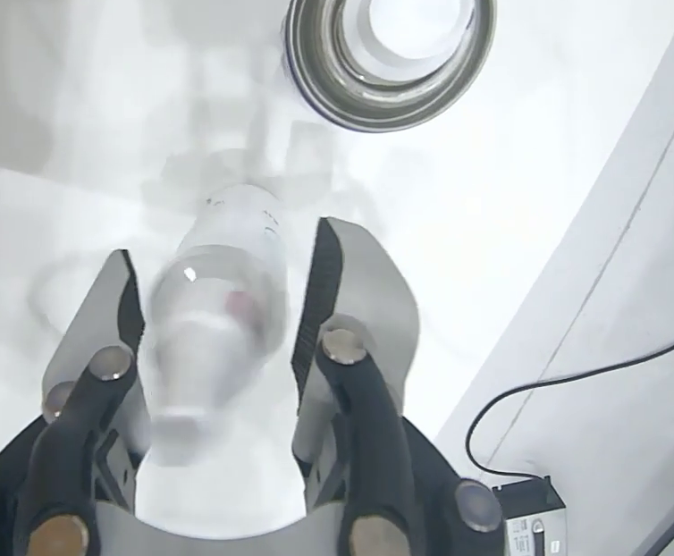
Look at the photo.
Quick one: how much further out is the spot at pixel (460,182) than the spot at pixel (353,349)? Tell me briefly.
Close to 12.4 cm.
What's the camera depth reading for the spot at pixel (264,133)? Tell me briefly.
About 19.1 cm.
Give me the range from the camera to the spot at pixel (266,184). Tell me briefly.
The camera is 20.2 cm from the spot at pixel (266,184).
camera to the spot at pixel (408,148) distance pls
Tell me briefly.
20.1 cm.
